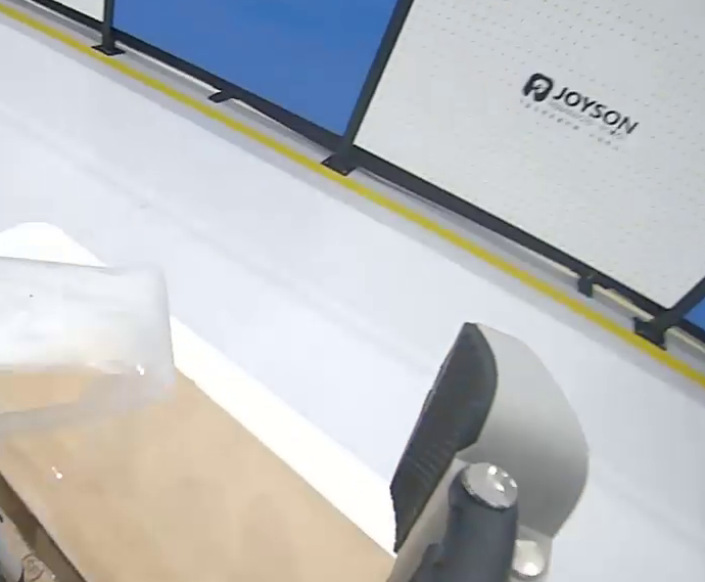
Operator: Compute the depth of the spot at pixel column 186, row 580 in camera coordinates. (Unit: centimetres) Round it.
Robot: The camera is 20 cm from the spot at pixel column 186, row 580.
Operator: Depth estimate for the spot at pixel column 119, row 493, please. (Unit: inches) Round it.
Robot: Its depth is about 8 in.
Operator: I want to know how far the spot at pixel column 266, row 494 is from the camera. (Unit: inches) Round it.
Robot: 10 in.
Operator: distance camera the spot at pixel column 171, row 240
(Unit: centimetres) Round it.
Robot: I'd estimate 155 cm.
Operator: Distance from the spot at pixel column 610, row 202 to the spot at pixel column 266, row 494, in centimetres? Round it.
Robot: About 220 cm.
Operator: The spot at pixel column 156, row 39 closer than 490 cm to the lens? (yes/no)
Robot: Yes
